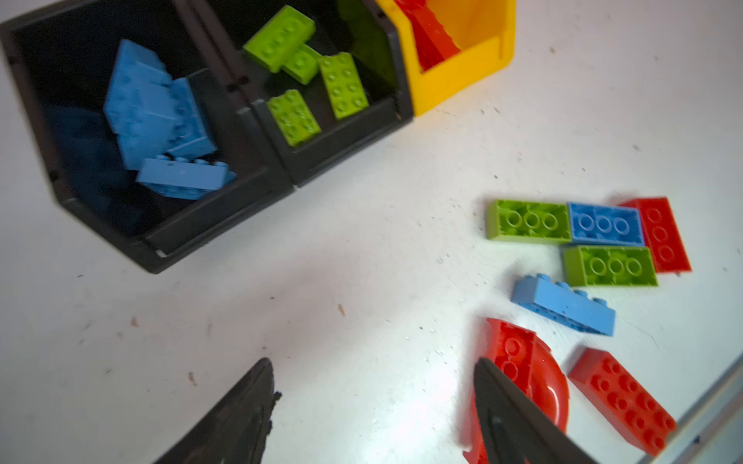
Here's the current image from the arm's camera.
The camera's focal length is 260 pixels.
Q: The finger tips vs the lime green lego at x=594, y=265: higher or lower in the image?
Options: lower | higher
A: lower
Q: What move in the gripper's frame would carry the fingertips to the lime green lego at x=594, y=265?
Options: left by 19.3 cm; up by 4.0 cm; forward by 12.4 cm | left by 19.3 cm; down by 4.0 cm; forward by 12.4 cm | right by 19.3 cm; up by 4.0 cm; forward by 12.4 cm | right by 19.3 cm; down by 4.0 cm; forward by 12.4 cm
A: right by 19.3 cm; down by 4.0 cm; forward by 12.4 cm
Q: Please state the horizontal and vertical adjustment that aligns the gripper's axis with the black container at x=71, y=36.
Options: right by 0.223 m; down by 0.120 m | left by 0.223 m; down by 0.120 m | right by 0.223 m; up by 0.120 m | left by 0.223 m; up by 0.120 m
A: left by 0.223 m; up by 0.120 m
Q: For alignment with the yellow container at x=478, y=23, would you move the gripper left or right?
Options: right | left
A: right
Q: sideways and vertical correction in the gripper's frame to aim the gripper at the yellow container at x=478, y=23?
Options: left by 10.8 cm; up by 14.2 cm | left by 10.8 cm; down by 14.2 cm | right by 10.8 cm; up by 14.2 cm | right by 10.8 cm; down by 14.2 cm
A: right by 10.8 cm; up by 14.2 cm
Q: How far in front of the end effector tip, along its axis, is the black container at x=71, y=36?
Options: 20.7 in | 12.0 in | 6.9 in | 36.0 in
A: 6.9 in
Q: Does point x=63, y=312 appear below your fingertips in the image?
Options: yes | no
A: no
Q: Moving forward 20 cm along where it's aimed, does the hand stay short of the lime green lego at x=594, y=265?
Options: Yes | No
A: No
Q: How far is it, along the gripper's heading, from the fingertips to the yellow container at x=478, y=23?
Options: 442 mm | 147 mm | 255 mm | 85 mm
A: 255 mm
